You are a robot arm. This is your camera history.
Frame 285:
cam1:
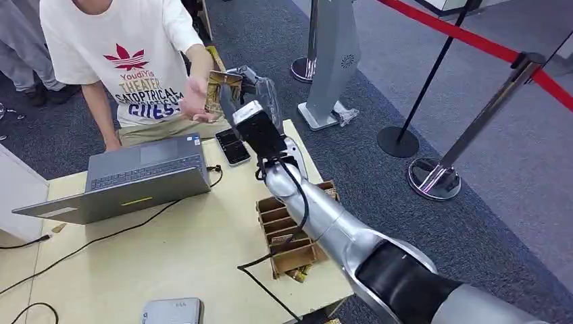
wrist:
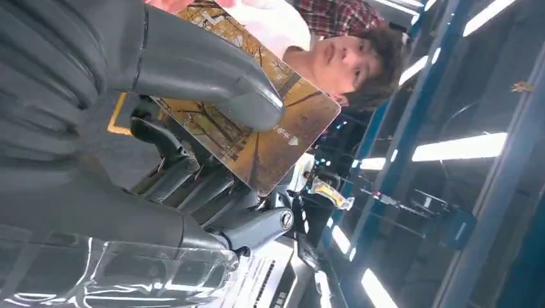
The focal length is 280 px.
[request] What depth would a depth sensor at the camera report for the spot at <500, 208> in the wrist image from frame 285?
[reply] ~196 cm
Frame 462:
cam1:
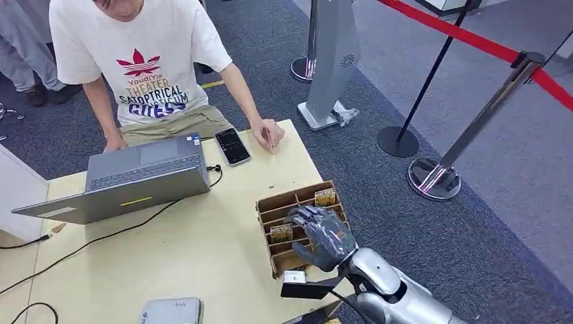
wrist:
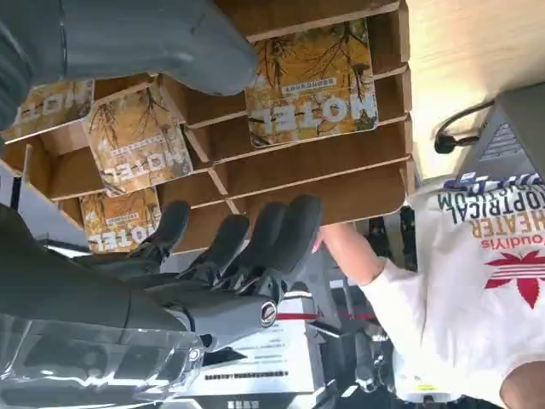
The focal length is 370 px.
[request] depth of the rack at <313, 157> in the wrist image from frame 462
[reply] ~20 cm
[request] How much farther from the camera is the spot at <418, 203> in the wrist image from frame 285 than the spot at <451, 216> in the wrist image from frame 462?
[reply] 108 cm
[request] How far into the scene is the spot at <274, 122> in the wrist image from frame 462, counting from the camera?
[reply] ~16 cm
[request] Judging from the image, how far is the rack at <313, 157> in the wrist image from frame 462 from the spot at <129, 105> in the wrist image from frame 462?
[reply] ~10 cm
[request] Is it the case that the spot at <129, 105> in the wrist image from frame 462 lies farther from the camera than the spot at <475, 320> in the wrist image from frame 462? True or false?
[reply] false
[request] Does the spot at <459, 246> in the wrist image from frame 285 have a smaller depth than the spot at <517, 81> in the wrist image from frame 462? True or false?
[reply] false
